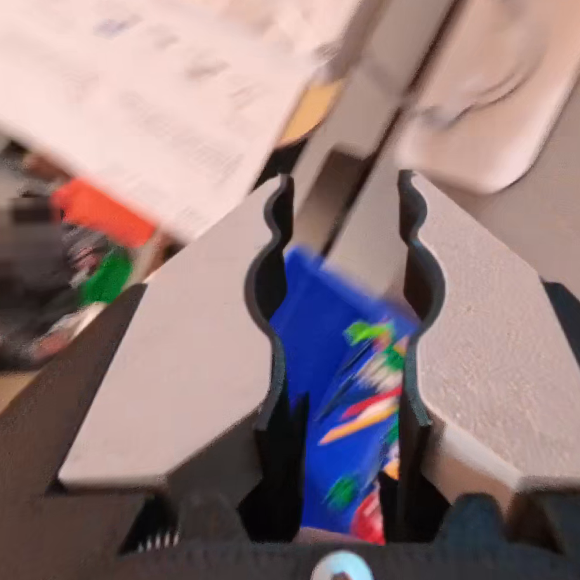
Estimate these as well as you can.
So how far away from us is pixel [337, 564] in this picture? 5.5 cm
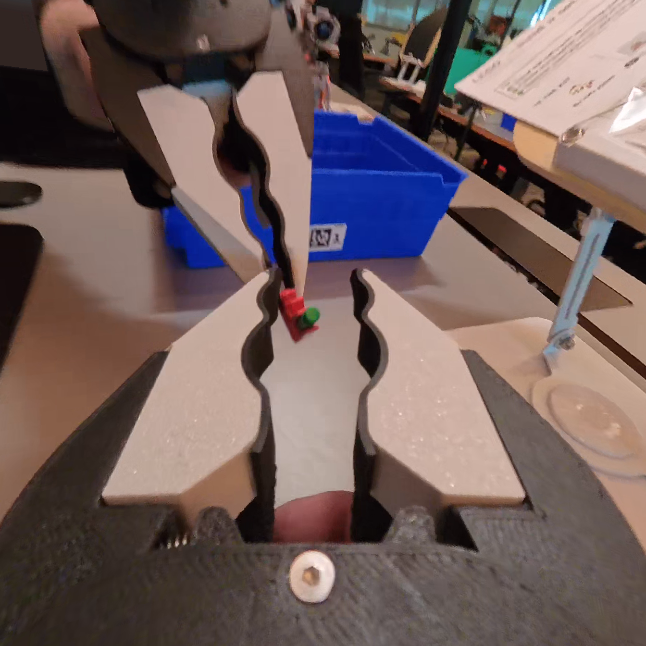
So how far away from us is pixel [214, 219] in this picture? 15.7 cm
